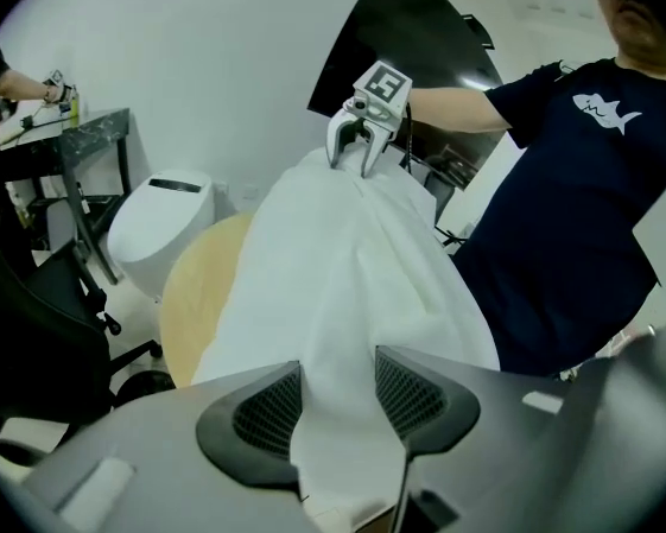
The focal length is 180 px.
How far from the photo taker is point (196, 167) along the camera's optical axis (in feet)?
2.70

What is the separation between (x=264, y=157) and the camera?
0.93m

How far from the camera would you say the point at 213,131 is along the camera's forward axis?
2.353ft

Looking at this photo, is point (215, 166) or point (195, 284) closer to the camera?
point (195, 284)

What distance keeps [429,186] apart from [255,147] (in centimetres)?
130.3

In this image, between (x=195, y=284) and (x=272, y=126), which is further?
(x=272, y=126)

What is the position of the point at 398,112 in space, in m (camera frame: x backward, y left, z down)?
(-0.221, -0.103, -0.245)

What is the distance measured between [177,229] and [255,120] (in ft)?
2.27

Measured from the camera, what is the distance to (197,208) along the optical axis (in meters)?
0.68

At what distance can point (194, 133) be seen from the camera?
26.86 inches

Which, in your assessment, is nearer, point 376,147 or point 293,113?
point 376,147

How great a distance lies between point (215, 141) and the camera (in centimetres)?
76.5

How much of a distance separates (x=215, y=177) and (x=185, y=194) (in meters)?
0.30

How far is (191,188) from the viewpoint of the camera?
706mm

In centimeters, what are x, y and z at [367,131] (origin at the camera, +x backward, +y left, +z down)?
(-26.4, -5.9, -23.5)

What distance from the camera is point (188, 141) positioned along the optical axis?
27.55 inches

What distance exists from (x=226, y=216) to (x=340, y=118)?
45.27 inches
